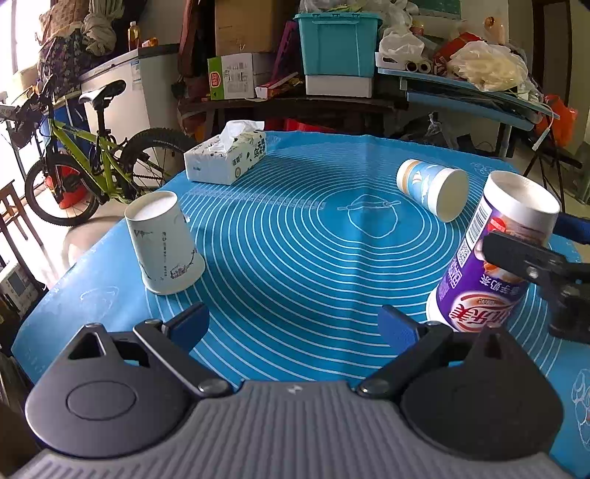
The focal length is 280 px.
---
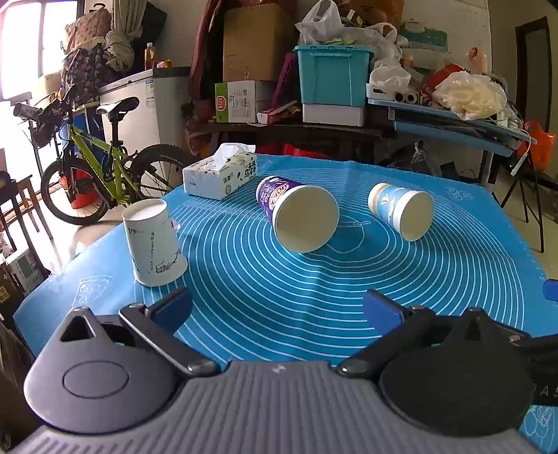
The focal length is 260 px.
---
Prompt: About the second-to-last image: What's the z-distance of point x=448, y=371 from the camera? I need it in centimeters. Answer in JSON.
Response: {"answer_cm": 6.0}

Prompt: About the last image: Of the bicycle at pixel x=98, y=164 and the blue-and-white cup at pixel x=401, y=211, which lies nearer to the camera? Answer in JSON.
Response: {"answer": "blue-and-white cup"}

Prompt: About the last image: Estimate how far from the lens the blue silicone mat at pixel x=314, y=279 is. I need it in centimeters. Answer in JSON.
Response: {"answer_cm": 27.2}

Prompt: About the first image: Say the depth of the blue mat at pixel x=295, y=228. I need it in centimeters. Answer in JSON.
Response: {"answer_cm": 31.5}

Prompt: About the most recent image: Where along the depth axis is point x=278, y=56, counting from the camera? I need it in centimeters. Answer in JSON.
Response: {"answer_cm": 103.1}

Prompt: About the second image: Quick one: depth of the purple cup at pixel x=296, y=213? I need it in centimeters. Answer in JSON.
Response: {"answer_cm": 28.8}

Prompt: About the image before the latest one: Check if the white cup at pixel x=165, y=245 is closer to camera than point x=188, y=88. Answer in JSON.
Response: {"answer": true}

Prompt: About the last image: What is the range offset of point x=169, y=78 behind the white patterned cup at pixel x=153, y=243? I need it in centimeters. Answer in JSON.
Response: {"answer_cm": 94.9}

